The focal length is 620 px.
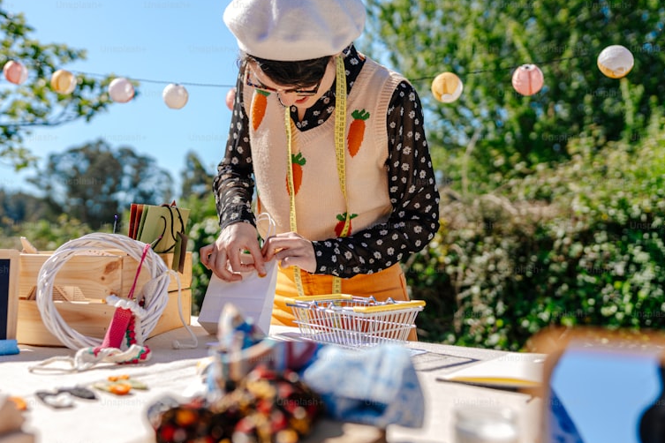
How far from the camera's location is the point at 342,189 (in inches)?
76.9

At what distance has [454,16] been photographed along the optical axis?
14.4 metres

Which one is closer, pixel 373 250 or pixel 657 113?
pixel 373 250

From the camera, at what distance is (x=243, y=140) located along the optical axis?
7.00 feet

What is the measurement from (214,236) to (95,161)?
11720mm

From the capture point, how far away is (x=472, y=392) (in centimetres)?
112

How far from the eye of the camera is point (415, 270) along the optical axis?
587 cm

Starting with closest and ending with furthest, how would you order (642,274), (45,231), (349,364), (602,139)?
(349,364), (642,274), (45,231), (602,139)

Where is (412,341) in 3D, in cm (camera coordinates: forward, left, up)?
(169, -21, -32)

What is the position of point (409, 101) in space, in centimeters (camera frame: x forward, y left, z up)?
(189, -23, 36)

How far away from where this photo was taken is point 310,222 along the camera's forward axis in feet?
6.64

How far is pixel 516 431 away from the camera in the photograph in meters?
0.70

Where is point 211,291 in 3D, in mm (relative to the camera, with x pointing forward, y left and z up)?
(1732, 338, -195)

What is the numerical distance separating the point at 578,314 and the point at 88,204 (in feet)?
42.5

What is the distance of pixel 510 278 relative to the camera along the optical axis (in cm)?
560

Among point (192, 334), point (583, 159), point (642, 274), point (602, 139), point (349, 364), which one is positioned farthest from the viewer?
point (602, 139)

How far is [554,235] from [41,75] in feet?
22.4

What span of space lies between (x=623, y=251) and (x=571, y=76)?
935 cm

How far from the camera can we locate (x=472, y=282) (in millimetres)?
5697

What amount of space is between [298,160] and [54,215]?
1516cm

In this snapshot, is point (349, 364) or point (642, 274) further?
point (642, 274)

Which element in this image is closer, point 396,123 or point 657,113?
point 396,123

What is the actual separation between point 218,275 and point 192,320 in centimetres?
43
